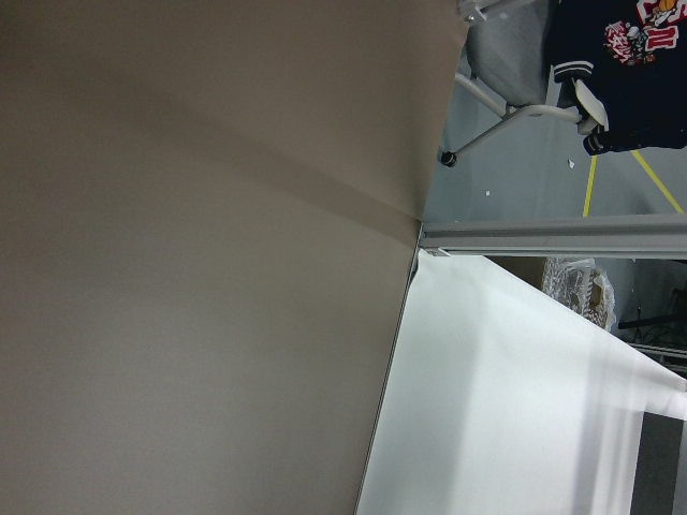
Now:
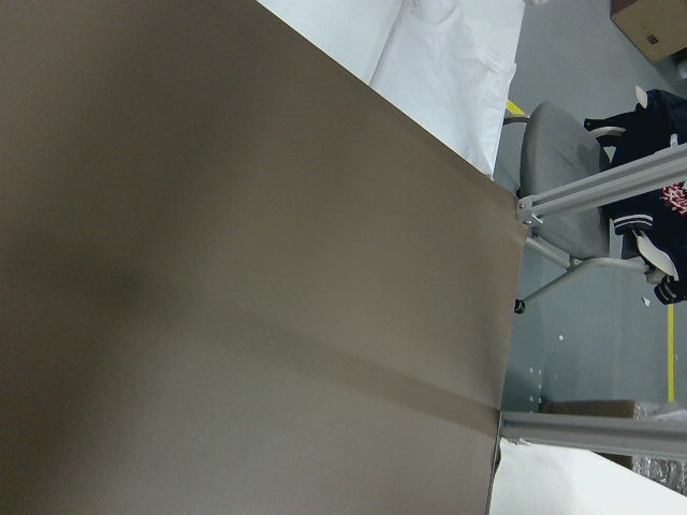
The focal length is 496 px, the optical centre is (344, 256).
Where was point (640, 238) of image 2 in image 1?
[578, 84]
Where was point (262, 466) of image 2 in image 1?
[141, 253]
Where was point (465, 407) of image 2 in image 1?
[384, 213]
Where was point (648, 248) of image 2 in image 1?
[585, 94]
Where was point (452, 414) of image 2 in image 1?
[370, 220]
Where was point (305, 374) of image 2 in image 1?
[195, 155]
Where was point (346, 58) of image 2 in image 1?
out of view
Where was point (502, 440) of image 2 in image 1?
[421, 251]
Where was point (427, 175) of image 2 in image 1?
out of view
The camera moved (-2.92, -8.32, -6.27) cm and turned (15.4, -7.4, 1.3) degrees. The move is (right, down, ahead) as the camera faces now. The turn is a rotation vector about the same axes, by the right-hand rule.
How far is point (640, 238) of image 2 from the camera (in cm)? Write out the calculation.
Same point in image 1: (578, 84)
Lens distortion: small
Without the rotation = (578, 84) rotated by (-15.4, 7.4, -1.3) degrees = (643, 211)
Disparity in y = 211 - 238 = -27 px
Pixels from centre = 211 - 256 = -45 px
Depth = (focal length · move down - pixels from centre · move ahead) / disparity = (496 · (-8.32) - (-45) · (-6.27)) / (-27) = (-4126.72 - 282.15) / (-27) = -4408.87 / (-27) = 163.3 cm
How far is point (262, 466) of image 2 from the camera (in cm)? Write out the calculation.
Same point in image 1: (141, 253)
Lens distortion: small
Without the rotation = (141, 253) rotated by (-15.4, 7.4, -1.3) degrees = (208, 391)
Disparity in y = 391 - 466 = -75 px
Pixels from centre = 391 - 256 = 135 px
Depth = (focal length · move down - pixels from centre · move ahead) / disparity = (496 · (-8.32) - 135 · (-6.27)) / (-75) = (-4126.72 - (-846.45)) / (-75) = -3280.27 / (-75) = 43.7 cm
